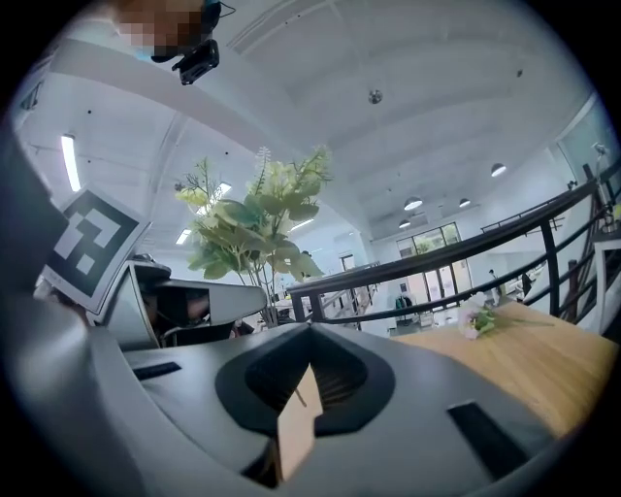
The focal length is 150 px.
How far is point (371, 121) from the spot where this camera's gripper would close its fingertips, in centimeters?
356.6

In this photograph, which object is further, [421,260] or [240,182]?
[240,182]

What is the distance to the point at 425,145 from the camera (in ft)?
9.08

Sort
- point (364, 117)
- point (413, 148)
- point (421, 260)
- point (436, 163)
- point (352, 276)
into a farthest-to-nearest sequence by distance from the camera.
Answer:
point (436, 163) > point (413, 148) > point (364, 117) > point (352, 276) > point (421, 260)

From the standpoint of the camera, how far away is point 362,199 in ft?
16.17

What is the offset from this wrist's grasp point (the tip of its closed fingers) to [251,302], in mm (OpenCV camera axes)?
(-51, -2, 29)

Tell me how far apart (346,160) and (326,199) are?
1.68 metres

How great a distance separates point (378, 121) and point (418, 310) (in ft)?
11.20

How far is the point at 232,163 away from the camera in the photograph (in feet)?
8.68

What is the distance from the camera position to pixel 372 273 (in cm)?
67.9

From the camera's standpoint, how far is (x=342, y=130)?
2.42 meters

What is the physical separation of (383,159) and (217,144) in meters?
3.81

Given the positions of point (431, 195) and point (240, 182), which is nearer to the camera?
point (240, 182)

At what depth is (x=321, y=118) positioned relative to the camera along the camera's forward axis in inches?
83.14

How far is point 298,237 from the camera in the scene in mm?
6538

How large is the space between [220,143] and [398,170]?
4.52 m

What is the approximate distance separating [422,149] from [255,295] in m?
4.91

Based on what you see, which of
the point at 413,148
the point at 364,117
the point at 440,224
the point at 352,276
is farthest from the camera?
the point at 440,224

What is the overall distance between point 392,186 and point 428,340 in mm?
5273

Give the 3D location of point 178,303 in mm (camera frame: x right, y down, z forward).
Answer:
(-94, 38, 80)

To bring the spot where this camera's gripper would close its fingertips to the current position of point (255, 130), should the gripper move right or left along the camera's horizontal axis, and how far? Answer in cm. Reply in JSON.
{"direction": "left", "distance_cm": 42.7}

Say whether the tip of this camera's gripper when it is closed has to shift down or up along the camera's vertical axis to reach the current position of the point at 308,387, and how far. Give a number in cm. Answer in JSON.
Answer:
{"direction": "down", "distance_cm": 38.4}

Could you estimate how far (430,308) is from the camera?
1.805 feet

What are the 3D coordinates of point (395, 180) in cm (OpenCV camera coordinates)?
(269.3, -223.5, 407.0)

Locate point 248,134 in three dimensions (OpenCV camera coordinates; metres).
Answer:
(-0.493, -0.925, 0.951)

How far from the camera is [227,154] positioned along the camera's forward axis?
2389mm

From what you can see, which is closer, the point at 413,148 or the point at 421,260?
the point at 421,260
